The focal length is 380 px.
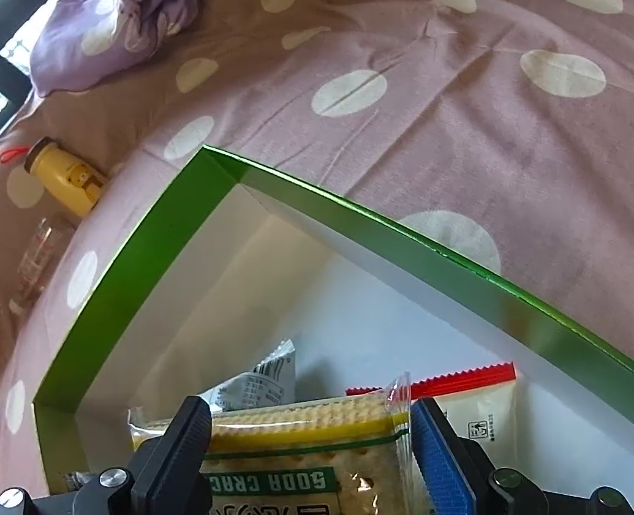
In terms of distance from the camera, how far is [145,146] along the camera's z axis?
44.4 cm

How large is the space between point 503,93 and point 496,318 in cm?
19.4

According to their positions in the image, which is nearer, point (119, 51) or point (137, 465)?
point (137, 465)

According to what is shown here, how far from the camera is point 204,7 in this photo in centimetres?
47.3

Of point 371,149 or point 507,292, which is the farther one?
point 371,149

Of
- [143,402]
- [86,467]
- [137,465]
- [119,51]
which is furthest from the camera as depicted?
[119,51]

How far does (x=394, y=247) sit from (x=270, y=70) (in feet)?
1.148

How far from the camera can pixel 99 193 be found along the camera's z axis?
0.454m

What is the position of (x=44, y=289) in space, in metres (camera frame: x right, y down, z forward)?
(-0.379, 0.032, 0.427)

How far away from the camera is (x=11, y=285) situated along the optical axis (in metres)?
0.453

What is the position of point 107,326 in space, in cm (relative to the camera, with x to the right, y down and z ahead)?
(-12.7, 3.9, 20.2)

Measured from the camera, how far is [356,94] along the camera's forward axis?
0.961 feet

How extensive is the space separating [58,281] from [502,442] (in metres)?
0.495

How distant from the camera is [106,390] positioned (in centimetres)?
21.4

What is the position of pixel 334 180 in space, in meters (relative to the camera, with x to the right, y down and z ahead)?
(0.011, -0.051, 0.247)

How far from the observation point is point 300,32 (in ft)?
1.390

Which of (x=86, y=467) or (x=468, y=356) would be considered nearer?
(x=468, y=356)

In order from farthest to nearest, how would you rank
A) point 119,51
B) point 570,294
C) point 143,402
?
point 119,51 > point 143,402 > point 570,294

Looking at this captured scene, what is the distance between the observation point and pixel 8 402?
35.5 cm

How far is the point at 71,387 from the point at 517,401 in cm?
24.9

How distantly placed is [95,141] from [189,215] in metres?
0.384

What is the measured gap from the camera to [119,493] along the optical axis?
61mm

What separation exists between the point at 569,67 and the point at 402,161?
0.164 m
